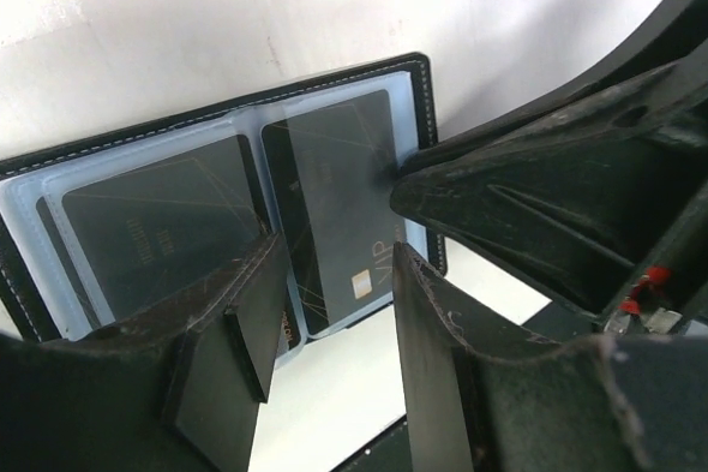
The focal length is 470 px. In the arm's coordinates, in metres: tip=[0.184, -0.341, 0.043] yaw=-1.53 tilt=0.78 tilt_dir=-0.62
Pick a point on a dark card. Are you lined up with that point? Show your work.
Dark card: at (331, 161)
Where the gripper would land if it went straight down: (311, 227)
Offset right in the image ≈ 0.009 m
Offset up in the image ≈ 0.023 m
Image right, in the arm's axes = (cos(yaw), sin(yaw)) = (cos(-1.53), sin(-1.53)) = (0.041, -0.999)
Image up, in the arm's axes = (-sin(yaw), cos(yaw)) = (0.999, 0.041)
Move = offset right · image right + offset up · image up = 0.009 · (0.041, -0.999) + 0.023 · (0.999, 0.041) = (0.023, -0.008) m
Goal = tip + move = (0.184, -0.341) + (0.023, -0.008) = (0.207, -0.349) m
Length of the move = √(0.023² + (-0.008)²) = 0.024 m
Lined up (within 0.02 m)? 0.024 ≥ 0.02, so no
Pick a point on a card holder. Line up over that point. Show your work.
Card holder: at (97, 203)
Where the gripper would land if it went straight down: (311, 227)
Offset right in the image ≈ -0.064 m
Offset up in the image ≈ 0.021 m
Image right, in the arm's axes = (cos(yaw), sin(yaw)) = (cos(-1.53), sin(-1.53)) = (0.041, -0.999)
Image up, in the arm's axes = (-sin(yaw), cos(yaw)) = (0.999, 0.041)
Move = offset right · image right + offset up · image up = -0.064 · (0.041, -0.999) + 0.021 · (0.999, 0.041) = (0.018, 0.065) m
Goal = tip + move = (0.184, -0.341) + (0.018, 0.065) = (0.202, -0.276) m
Length of the move = √(0.018² + 0.065²) = 0.067 m
Lined up before the move (within 0.02 m)? 0.067 ≥ 0.02, so no
